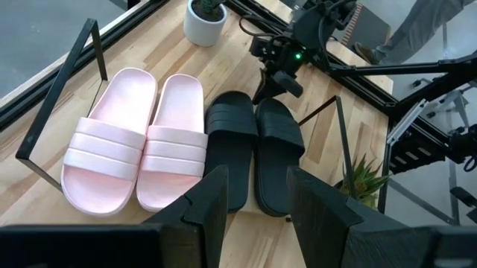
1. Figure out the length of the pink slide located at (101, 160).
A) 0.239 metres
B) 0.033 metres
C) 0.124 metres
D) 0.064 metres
A
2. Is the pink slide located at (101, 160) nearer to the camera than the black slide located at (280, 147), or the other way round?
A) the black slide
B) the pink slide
B
